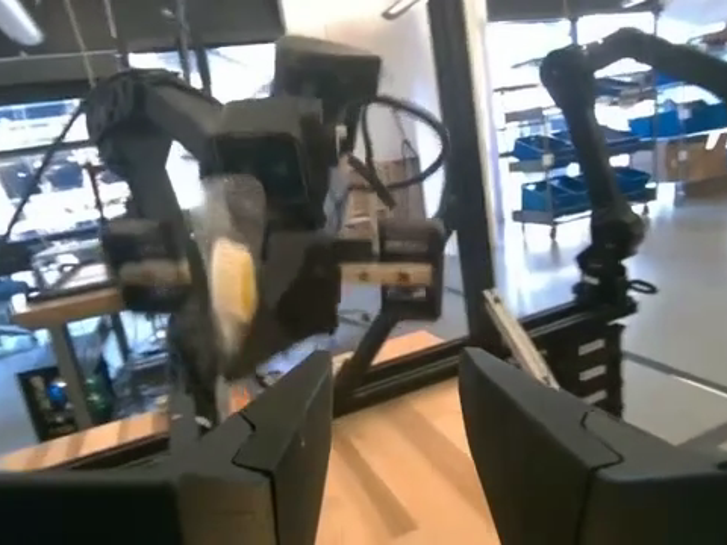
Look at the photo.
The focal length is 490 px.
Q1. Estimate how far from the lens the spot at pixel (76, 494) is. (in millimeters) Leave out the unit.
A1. 34

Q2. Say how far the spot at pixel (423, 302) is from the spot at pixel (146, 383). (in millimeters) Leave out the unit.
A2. 2600

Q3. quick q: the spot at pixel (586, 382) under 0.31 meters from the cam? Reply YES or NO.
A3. NO

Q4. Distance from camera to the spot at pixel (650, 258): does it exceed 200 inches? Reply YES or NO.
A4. NO

